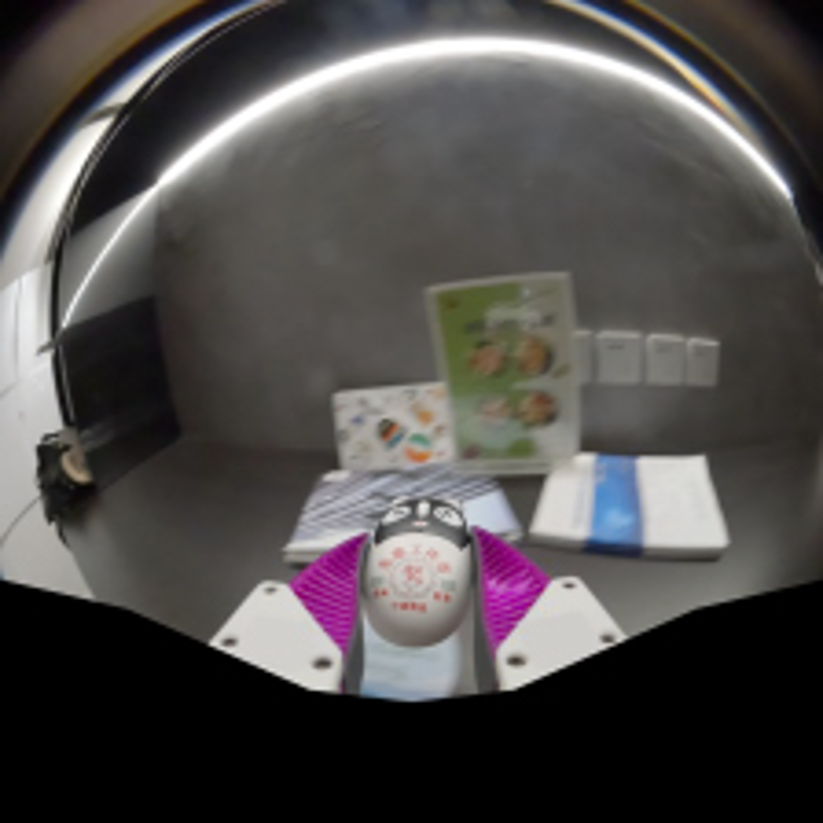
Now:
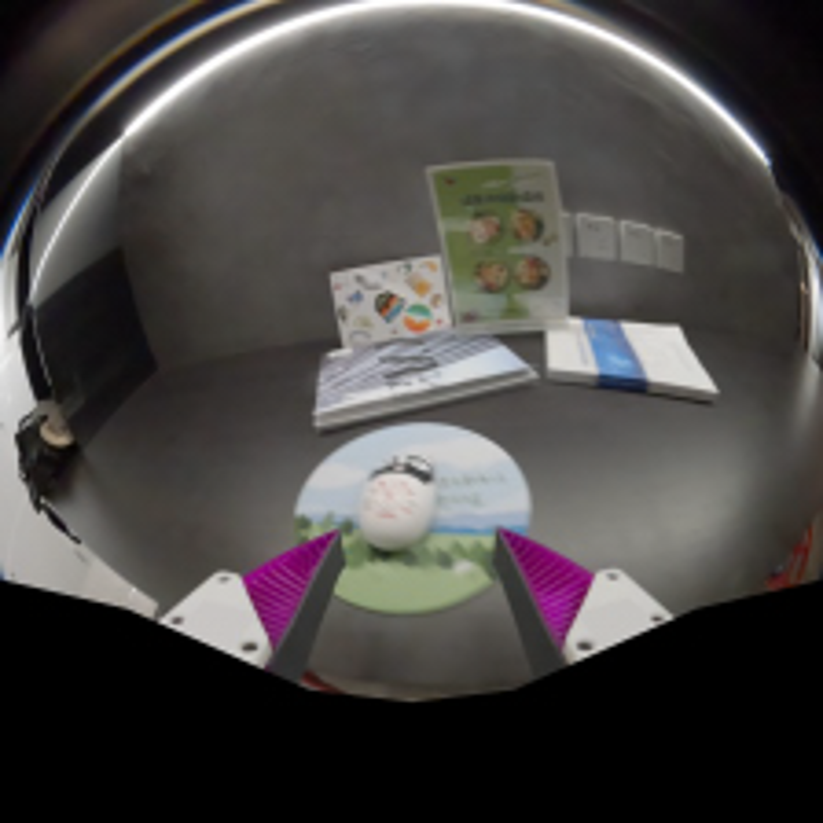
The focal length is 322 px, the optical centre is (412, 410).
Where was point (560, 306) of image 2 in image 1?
[568, 444]
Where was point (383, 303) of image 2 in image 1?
[385, 428]
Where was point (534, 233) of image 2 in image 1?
[543, 364]
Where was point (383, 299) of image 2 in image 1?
[386, 425]
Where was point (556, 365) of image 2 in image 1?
[543, 527]
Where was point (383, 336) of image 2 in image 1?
[381, 464]
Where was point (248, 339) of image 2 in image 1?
[262, 436]
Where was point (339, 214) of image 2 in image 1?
[348, 329]
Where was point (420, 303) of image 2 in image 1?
[422, 432]
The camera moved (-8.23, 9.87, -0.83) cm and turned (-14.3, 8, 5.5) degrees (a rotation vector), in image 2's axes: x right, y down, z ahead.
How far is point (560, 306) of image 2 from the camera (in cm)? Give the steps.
In image 1: (568, 444)
Lens distortion: too large to triangulate
Depth by eye ≈ 51.3 cm
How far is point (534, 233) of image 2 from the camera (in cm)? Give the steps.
In image 1: (543, 364)
Lens distortion: too large to triangulate
Depth by eye ≈ 44.6 cm
